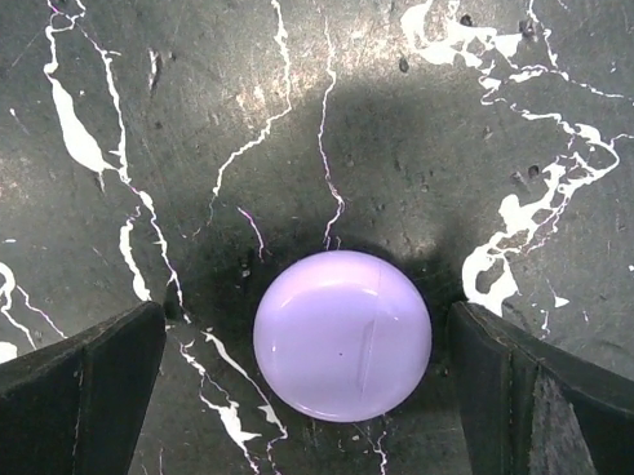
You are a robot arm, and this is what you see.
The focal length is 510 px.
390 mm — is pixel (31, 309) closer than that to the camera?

yes

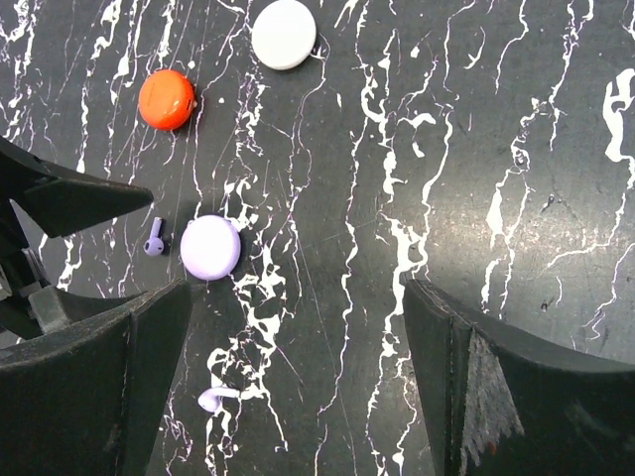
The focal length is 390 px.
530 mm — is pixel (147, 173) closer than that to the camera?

yes

